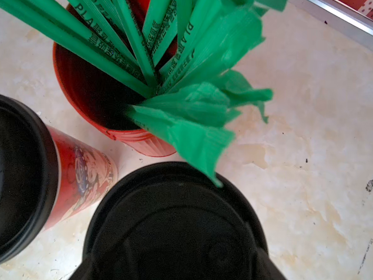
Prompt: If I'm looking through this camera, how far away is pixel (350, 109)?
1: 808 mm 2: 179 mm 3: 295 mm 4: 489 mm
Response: 3

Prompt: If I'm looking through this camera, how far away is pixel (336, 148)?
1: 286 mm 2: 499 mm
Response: 1

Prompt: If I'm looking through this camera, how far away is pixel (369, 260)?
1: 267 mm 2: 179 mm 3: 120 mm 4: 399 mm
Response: 1

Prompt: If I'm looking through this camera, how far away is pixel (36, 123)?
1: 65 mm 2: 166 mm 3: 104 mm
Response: 3

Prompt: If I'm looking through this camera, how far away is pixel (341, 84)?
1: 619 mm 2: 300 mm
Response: 2

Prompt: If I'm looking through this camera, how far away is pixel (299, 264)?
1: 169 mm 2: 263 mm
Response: 2

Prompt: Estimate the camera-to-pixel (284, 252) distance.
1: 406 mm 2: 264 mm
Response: 2

